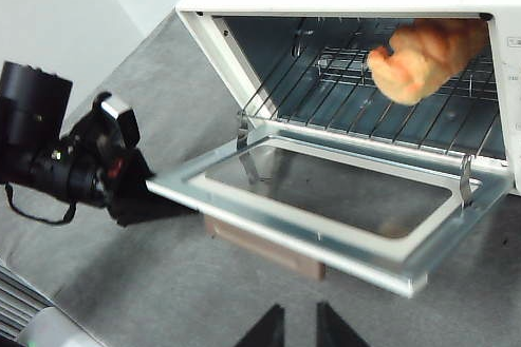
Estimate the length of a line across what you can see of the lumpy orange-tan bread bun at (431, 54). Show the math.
Actual size ≈ 4.8 cm
Edges: (408, 25), (449, 77)
Size in pixels = √((449 − 408)² + (77 − 25)²) = 66 px
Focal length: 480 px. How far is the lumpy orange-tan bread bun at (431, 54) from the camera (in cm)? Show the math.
Depth = focal length × actual size ÷ size in pixels = 480 × 4.8 ÷ 66 = 34.9 cm
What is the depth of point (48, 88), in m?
0.435
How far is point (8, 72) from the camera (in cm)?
42.3
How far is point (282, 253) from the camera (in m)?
0.456
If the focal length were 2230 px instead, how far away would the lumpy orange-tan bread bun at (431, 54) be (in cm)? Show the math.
Depth = focal length × actual size ÷ size in pixels = 2230 × 4.8 ÷ 66 = 162.2 cm
